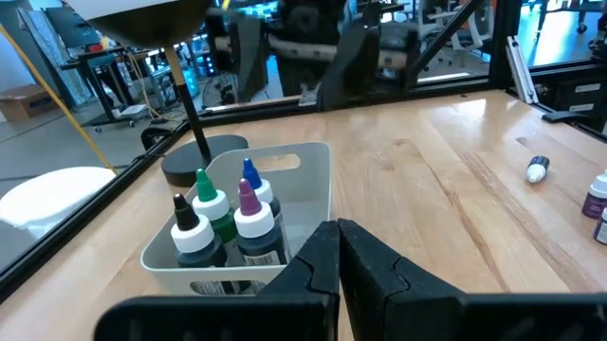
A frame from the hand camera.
pixel column 263, row 202–the tray at column 313, row 189 distance:
16.1 cm
pixel column 485, row 259–pixel column 270, row 150 distance:
24.7 cm
pixel column 101, row 116–pixel column 237, row 220 distance:
511.1 cm
pixel column 50, row 179–pixel column 31, row 95 distance:
515.6 cm
sensor-to-tray at column 313, row 189 distance:
38.4 cm
